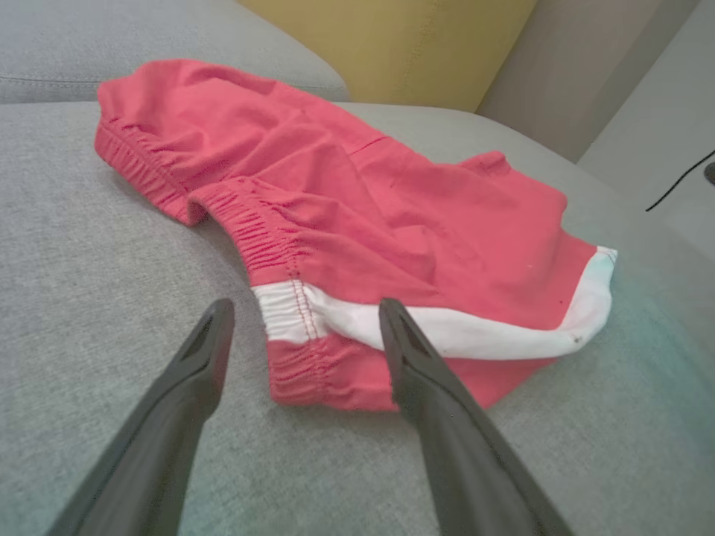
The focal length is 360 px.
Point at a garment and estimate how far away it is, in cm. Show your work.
Position in the image: (360, 224)
Edge pixels: (151, 201), (588, 341)
Apparent size = √((588 - 151)² + (341 - 201)²) = 459 px
True size ≈ 21.3 cm
Distance from the camera = focal length · true size / apparent size = 360 · 21.3 / 459 = 16.7 cm
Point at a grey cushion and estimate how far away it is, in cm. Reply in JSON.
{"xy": [32, 50], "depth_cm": 37.0}
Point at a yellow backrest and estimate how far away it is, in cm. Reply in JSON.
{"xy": [415, 50], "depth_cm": 59.2}
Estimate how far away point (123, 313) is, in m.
0.14
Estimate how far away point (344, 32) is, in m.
0.66
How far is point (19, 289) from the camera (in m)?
0.13
